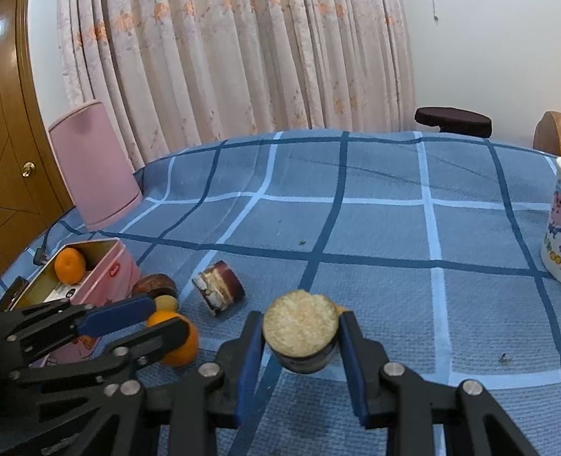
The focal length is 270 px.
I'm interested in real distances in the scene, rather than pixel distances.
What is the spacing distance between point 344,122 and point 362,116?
23.4 centimetres

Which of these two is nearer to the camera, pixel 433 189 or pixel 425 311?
pixel 425 311

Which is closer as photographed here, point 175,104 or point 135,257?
point 135,257

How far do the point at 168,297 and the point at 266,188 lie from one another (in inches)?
8.14

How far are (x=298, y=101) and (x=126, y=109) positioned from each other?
2.845 ft

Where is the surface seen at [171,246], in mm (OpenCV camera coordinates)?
(-131, 20, 302)

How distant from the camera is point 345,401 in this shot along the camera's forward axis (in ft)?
0.398

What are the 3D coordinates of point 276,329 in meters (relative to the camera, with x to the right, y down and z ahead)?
(-0.002, 0.043, 0.108)

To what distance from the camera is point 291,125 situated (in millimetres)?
1404

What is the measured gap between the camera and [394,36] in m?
1.650

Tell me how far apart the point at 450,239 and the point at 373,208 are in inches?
3.66

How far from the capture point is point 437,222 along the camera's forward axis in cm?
23.4

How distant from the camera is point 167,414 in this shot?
0.059 meters

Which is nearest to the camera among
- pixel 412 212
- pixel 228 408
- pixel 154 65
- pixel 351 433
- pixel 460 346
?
pixel 228 408

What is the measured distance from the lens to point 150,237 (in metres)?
0.332

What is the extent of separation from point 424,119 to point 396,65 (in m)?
0.610

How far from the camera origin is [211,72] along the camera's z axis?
43.01 inches

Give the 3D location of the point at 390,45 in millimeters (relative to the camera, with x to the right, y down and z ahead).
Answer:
(845, -1518, 1662)

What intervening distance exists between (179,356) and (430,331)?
161 millimetres

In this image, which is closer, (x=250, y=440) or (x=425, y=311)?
(x=250, y=440)

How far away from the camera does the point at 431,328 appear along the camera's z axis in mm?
144

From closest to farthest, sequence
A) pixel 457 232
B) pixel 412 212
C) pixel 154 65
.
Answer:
pixel 457 232, pixel 412 212, pixel 154 65

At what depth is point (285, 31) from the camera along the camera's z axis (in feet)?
3.652
